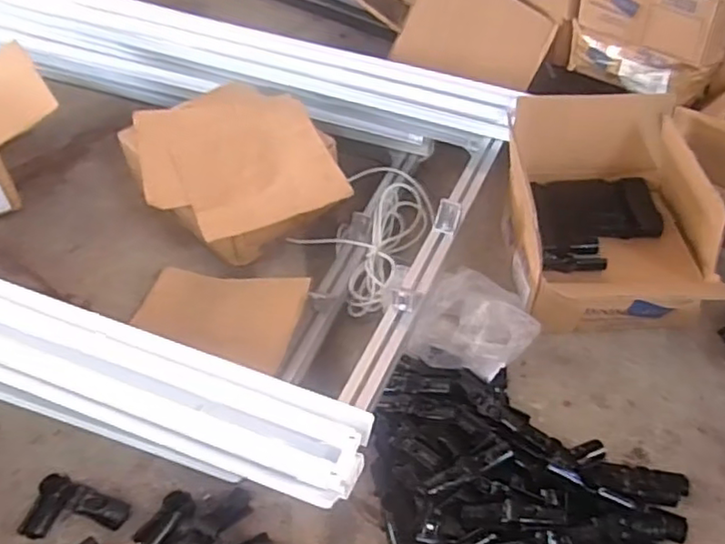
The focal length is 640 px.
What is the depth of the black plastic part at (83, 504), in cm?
82.4
